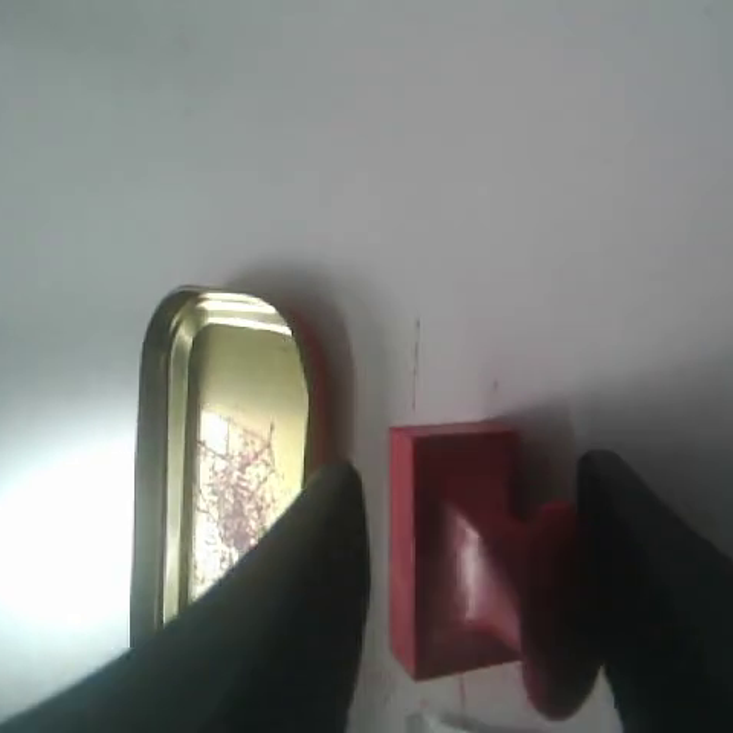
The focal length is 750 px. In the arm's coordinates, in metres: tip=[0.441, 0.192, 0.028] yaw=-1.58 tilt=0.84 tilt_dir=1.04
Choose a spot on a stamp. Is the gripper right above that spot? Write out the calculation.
Stamp: pixel (461, 550)
Going straight down, the gripper lands at: (450, 532)
Offset right in the picture ~ 0.003 m
Offset up in the picture ~ -0.002 m
Picture right, in the arm's axes = (cos(yaw), sin(yaw)) = (cos(-1.58), sin(-1.58)) = (-0.009, -1.000)
Picture up, in the arm's axes = (-sin(yaw), cos(yaw)) = (1.000, -0.009)
Move = offset right * picture right + offset up * picture up = 0.003 * (-0.009, -1.000) + (-0.002) * (1.000, -0.009) = (-0.002, -0.003) m
New position = tip + move = (0.441, 0.192) + (-0.002, -0.003) = (0.439, 0.189) m
Length of the move = sqrt((-0.002)**2 + (-0.003)**2) = 0.004 m
Lined up (within 0.02 m)? 0.004 < 0.02, so yes
